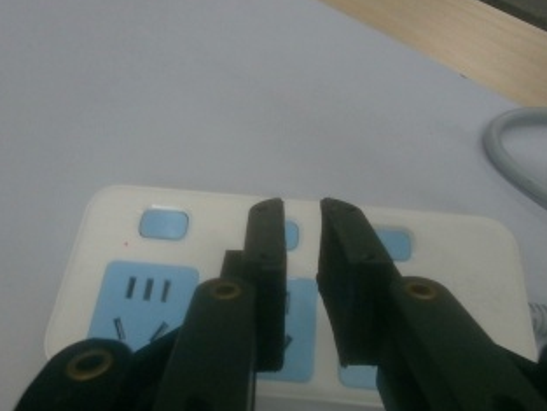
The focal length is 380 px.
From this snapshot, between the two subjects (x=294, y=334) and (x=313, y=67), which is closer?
(x=294, y=334)

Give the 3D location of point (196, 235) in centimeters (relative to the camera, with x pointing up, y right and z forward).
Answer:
(-1.1, -2.9, 14.2)

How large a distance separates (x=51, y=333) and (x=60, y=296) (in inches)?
0.49

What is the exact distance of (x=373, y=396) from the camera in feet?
0.397

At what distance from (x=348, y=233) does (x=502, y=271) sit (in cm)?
8.9

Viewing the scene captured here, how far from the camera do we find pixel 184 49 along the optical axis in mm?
219

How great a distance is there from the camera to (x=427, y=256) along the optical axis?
0.464 ft

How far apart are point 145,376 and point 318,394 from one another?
0.075 metres

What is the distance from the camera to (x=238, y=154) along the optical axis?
0.191 metres

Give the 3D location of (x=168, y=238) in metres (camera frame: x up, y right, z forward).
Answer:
(-0.012, -0.039, 0.141)

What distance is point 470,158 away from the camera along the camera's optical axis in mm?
195

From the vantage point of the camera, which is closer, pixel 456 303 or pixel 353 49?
pixel 456 303

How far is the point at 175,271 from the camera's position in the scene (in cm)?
13.6

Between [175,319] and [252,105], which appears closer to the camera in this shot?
[175,319]

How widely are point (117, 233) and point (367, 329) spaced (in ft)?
0.335

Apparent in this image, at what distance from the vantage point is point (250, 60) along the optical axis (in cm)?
21.8

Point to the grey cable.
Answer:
(542, 195)

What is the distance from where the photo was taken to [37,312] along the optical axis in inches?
6.11

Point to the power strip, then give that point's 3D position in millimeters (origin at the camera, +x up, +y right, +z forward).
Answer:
[439,257], at (-19, 62, 141)
